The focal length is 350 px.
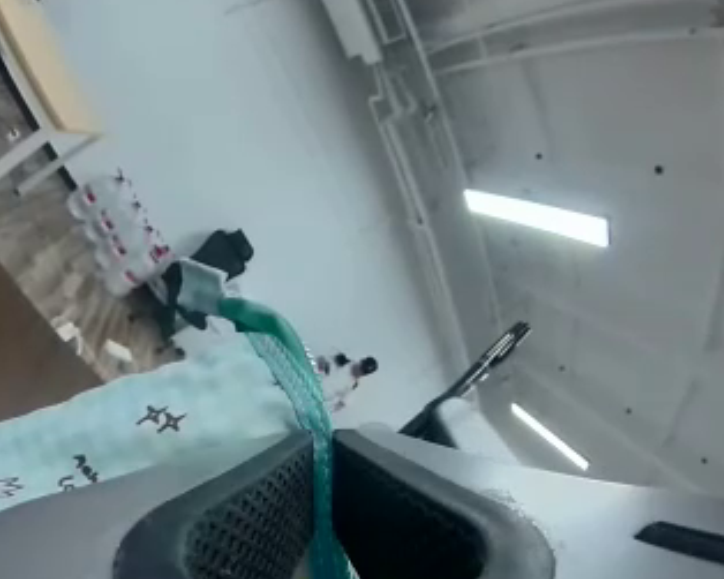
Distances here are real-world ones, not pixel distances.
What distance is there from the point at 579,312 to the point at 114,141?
501.1cm

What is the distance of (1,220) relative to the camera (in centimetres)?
130.8

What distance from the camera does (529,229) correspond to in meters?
3.663

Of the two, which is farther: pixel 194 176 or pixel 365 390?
pixel 365 390

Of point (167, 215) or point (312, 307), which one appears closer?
point (167, 215)

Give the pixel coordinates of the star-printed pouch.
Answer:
(84,448)

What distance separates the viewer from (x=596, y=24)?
1711 mm

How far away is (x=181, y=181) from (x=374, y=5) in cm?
227.7

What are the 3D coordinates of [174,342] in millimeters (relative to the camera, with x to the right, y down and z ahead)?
(-1776, 535, 3036)

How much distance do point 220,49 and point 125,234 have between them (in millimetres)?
1866

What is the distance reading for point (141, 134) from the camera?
2.522 m

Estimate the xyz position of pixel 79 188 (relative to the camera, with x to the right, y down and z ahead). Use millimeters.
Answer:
(-2296, -809, 2237)

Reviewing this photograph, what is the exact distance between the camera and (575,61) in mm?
2049

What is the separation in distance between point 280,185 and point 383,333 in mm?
2310

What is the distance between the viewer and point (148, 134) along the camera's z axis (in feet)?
8.374

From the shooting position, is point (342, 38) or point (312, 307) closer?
point (342, 38)

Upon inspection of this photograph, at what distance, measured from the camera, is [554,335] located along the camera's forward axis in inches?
170.93

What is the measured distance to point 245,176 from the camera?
10.135ft
